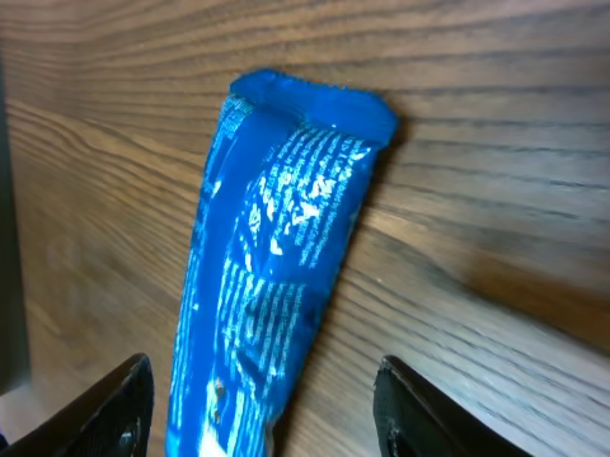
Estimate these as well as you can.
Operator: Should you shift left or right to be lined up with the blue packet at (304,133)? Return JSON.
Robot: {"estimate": "right"}
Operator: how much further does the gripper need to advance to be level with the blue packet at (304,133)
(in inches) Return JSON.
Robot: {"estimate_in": 1.6}
